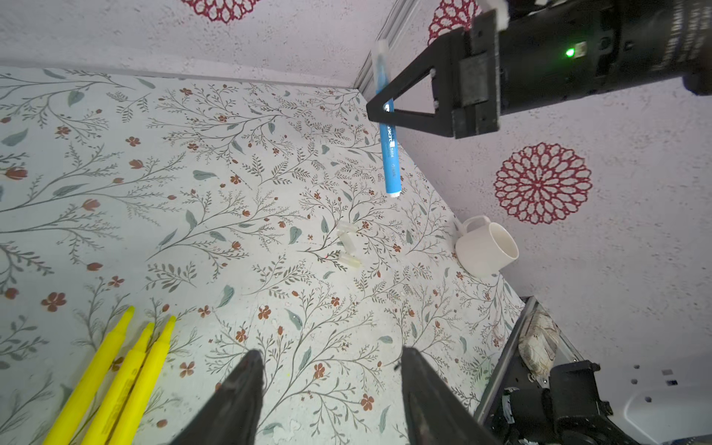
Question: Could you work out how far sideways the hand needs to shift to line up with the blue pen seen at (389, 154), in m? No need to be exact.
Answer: It's 0.05 m to the right.

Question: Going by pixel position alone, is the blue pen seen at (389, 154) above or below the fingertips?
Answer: In the image, the blue pen seen at (389, 154) is above the fingertips.

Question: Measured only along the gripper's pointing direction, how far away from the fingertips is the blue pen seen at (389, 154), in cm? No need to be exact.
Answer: 17 cm more.

